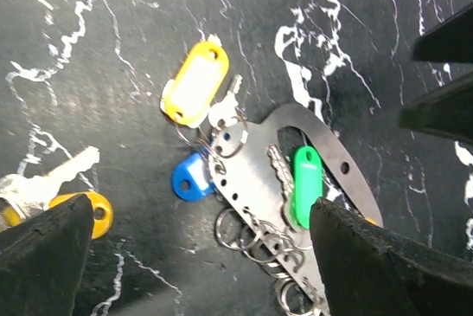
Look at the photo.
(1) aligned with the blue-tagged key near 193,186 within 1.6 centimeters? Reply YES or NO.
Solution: NO
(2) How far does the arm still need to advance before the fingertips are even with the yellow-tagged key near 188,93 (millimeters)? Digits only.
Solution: 68
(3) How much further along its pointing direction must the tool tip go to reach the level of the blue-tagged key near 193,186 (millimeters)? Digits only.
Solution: 32
